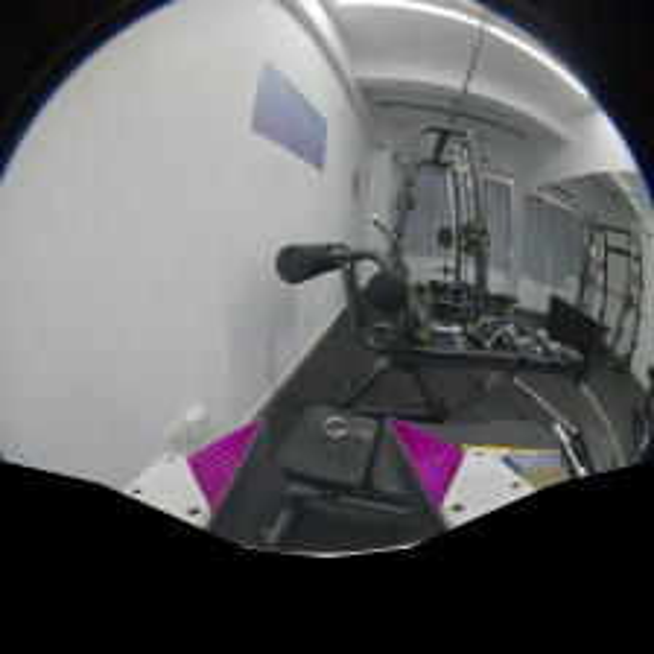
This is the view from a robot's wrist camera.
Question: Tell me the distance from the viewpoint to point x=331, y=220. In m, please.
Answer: 2.135

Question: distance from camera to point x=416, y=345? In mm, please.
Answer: 1056

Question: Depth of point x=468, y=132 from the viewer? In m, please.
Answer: 1.630

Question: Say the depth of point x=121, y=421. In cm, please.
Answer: 50.9

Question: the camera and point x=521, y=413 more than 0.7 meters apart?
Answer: yep

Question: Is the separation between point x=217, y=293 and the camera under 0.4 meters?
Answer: nope

